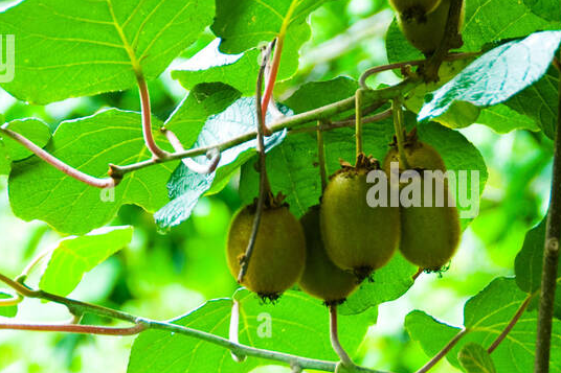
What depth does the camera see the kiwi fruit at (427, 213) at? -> 95.7 cm, roughly.
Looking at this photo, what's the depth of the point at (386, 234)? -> Maybe 94.6 cm.
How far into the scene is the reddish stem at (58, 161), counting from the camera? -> It's 102.9 cm away.
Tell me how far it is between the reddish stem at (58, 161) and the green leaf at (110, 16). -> Straight line: 9.0 cm.
